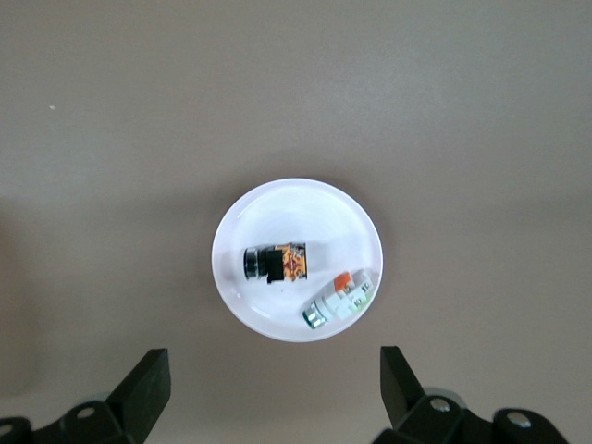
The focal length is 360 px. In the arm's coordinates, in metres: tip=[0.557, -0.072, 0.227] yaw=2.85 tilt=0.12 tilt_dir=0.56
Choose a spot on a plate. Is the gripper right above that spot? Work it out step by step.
Plate: at (287, 210)
Going straight down, the gripper lands at: (303, 233)
Error right in the image ≈ -0.016 m
Error up in the image ≈ 0.026 m
Image right, in the arm's axes = (cos(yaw), sin(yaw)) = (cos(2.85), sin(2.85)) = (-0.958, 0.287)
Image up, in the arm's axes = (-sin(yaw), cos(yaw)) = (-0.287, -0.958)
Move = error right × image right + error up × image up = -0.016 × (-0.958, 0.287) + 0.026 × (-0.287, -0.958) = (0.008, -0.029) m
New position = tip + move = (0.557, -0.072) + (0.008, -0.029) = (0.565, -0.101) m
Distance to move = √(0.008² + (-0.029)²) = 0.030 m
Lined up (within 0.02 m)? 0.030 ≥ 0.02, so no
